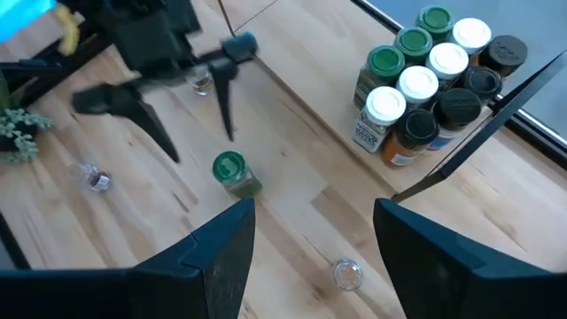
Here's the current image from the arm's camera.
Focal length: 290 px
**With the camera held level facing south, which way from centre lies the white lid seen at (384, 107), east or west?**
West

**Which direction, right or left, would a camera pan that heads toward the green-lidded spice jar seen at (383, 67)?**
Right

